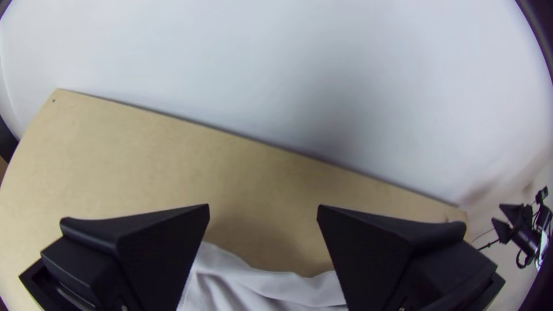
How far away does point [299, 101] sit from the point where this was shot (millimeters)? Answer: 217 mm
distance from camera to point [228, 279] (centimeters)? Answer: 15.8 cm
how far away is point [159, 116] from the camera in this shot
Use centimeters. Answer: 22.9 cm
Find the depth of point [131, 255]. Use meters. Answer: 0.043 m
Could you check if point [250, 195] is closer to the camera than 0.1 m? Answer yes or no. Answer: no
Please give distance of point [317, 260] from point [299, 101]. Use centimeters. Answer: 18.4 cm
